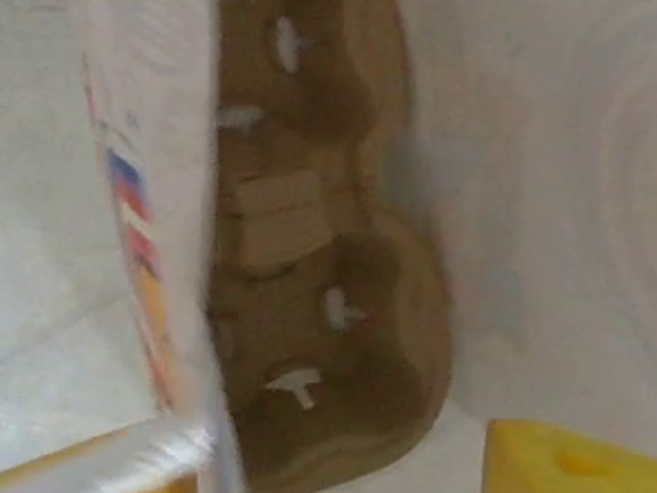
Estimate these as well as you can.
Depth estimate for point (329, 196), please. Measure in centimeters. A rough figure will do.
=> 31 cm
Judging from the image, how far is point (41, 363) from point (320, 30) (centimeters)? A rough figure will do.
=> 16 cm
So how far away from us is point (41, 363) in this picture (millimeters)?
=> 344 mm
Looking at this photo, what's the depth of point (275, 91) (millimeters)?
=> 318 mm
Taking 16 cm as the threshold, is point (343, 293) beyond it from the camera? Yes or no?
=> yes
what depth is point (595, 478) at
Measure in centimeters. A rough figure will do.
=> 8 cm
